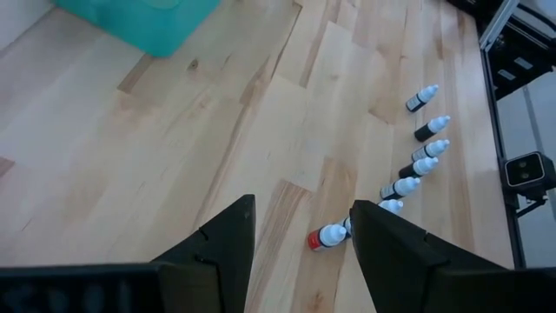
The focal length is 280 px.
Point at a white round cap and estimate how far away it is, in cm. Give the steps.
Position in the image: (333, 233)
Opposite edges: (321, 235), (345, 235)
Span in the image = 345 - 321 = 24 px
Real span ≈ 2.1 cm
Depth = focal length * real span / span in the image = 280 * 2.1 / 24 = 24.5 cm
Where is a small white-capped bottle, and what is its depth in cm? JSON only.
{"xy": [437, 124], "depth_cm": 35.4}
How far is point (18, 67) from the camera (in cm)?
24.0
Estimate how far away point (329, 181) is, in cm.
30.2
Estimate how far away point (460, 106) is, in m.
0.451
